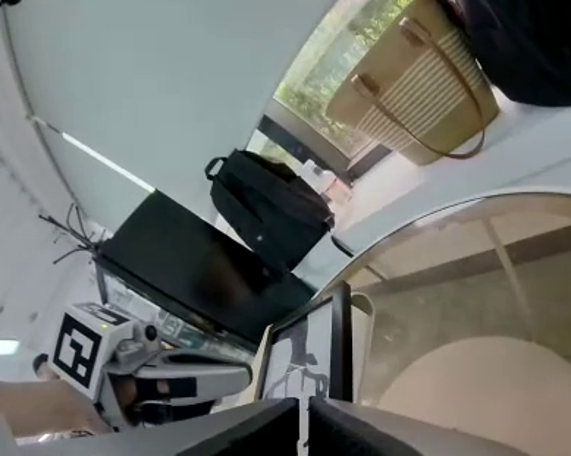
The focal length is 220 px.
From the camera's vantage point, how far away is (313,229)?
2.589 feet

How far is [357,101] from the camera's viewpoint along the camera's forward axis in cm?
47.2

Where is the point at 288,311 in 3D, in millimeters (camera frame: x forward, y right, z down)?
(992, 11, 391)

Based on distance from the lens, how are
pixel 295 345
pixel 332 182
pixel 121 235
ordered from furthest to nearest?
pixel 121 235, pixel 332 182, pixel 295 345

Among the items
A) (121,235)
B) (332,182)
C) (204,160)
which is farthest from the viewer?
(204,160)

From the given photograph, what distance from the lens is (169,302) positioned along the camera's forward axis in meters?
0.787

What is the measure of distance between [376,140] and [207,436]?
2.007 feet

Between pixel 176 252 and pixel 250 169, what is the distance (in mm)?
448

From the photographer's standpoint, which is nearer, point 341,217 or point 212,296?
point 341,217

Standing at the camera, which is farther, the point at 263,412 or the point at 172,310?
the point at 172,310

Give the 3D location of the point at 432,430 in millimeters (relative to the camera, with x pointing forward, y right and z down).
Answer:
(47, 52, 68)

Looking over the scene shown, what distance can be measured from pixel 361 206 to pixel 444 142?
0.307m

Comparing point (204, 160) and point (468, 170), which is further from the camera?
point (204, 160)

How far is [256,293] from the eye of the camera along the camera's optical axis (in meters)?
0.964

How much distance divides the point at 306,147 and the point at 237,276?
60.0 centimetres

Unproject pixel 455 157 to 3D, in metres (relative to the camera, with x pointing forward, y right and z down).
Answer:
(0.385, 0.333, -0.160)

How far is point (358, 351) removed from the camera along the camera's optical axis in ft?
0.655

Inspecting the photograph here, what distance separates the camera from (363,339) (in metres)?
0.211

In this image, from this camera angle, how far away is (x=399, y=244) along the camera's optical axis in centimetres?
31.8

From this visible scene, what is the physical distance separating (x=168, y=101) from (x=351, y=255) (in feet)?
3.105

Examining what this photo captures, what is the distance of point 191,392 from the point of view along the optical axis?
0.155 m

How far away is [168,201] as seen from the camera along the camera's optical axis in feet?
3.197

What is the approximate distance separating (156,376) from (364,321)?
0.726 feet
